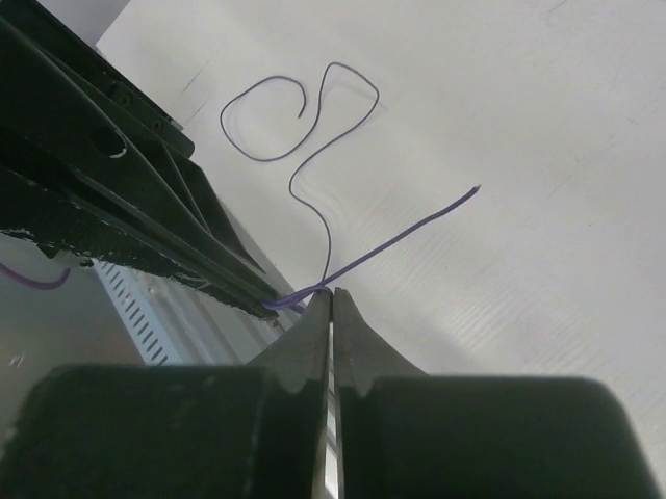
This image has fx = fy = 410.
Could you tell me how far apart the spot at (213, 269) and the spot at (99, 197) really are?
Answer:
Roughly 4.1 cm
Could you tell me how far apart the spot at (578, 339) and the spot at (615, 149) really are?
Answer:
Roughly 13.7 cm
Could you tell me how far apart the spot at (651, 168) and the spot at (581, 283) really are?
Answer:
Roughly 9.1 cm
Which is further off, the spot at (651, 168) or the spot at (213, 269)?
Answer:
The spot at (651, 168)
